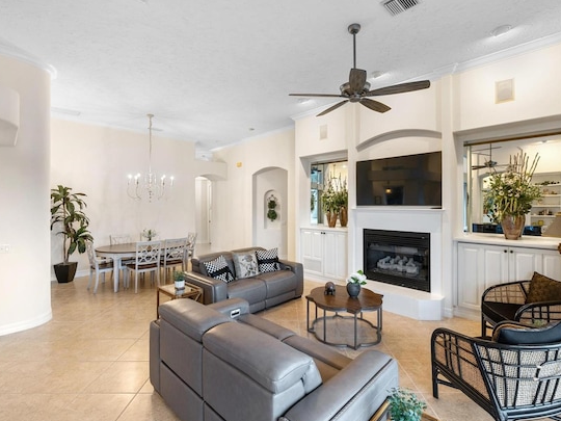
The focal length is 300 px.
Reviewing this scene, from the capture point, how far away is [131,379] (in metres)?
2.82

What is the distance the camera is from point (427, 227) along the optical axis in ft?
14.8

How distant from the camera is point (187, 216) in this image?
852cm

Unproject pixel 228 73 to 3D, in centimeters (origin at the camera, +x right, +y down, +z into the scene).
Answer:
(-76, -201, 437)

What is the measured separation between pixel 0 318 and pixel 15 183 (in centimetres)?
172

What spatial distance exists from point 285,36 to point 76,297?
17.5 feet

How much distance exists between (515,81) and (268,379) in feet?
14.8

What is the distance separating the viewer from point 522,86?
3.67m

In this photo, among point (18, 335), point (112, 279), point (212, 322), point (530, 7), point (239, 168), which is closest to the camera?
point (212, 322)

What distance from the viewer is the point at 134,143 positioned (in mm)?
7556

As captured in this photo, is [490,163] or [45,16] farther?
[490,163]

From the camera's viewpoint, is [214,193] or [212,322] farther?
[214,193]

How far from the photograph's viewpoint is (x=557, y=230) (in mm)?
3127

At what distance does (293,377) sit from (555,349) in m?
1.68

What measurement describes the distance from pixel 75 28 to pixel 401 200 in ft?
16.0

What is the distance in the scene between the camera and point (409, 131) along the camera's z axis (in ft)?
15.7

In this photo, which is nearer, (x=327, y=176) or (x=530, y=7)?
(x=530, y=7)

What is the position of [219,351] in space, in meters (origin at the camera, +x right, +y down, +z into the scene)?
(-0.35, 0.82, 1.73)

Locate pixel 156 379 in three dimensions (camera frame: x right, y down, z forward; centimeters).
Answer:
(-102, 140, 248)

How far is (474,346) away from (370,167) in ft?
12.0

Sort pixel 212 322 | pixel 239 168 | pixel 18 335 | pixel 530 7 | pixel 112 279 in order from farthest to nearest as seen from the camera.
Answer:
1. pixel 239 168
2. pixel 112 279
3. pixel 18 335
4. pixel 530 7
5. pixel 212 322

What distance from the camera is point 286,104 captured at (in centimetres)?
575

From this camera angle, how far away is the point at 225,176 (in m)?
9.44
